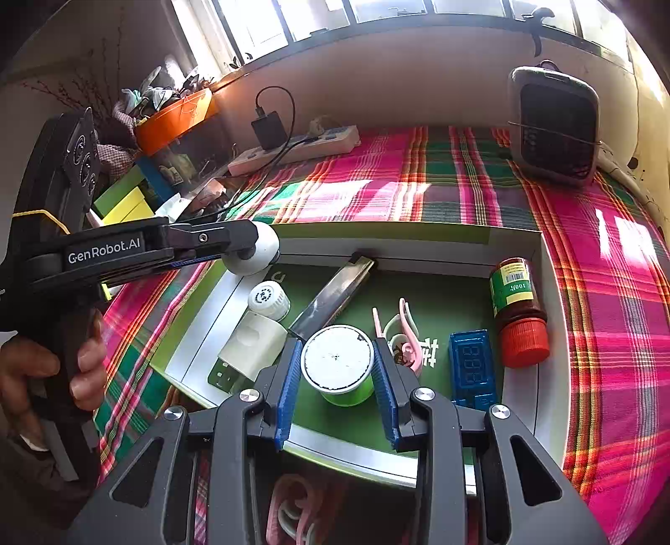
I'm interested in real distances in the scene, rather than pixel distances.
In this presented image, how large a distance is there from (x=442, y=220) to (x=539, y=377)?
0.504 ft

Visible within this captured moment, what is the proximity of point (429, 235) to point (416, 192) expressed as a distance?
4.15 inches

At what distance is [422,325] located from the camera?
150mm

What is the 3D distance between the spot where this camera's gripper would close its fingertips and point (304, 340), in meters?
0.033

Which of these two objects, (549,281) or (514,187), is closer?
(549,281)

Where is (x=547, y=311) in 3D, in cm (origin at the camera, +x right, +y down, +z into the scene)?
(12.1, 1.7, 10.7)

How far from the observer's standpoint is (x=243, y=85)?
448mm

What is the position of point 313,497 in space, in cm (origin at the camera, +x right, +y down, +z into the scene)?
(-0.9, 10.2, 8.9)

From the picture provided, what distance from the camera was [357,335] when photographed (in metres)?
0.116

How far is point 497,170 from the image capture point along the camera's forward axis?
24.3 centimetres

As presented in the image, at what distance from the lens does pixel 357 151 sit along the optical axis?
36.4 cm

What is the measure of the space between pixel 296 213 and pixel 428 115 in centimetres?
32.3

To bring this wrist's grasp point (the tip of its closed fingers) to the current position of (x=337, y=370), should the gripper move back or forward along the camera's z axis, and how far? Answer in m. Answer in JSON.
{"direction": "back", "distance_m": 0.024}

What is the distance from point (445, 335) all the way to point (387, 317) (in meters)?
0.039

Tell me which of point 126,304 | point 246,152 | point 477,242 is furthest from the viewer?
point 246,152

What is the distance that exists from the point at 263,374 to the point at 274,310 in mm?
85

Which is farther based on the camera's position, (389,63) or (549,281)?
(389,63)

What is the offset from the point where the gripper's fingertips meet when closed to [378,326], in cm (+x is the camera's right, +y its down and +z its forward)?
(2.4, -1.2, 1.0)

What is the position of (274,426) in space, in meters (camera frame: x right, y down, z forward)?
(-0.018, 0.045, 0.069)

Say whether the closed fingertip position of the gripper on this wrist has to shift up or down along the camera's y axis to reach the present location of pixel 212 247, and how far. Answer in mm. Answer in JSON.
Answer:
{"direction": "up", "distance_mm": 55}

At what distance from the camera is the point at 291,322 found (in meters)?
0.181

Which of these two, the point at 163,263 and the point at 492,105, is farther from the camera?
the point at 492,105

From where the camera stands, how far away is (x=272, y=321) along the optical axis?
15.8 cm

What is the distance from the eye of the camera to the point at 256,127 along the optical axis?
39.3cm

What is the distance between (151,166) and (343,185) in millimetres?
514

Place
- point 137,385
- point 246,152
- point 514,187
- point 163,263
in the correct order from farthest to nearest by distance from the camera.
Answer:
point 246,152
point 514,187
point 137,385
point 163,263

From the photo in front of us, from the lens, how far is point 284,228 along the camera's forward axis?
20.8 cm
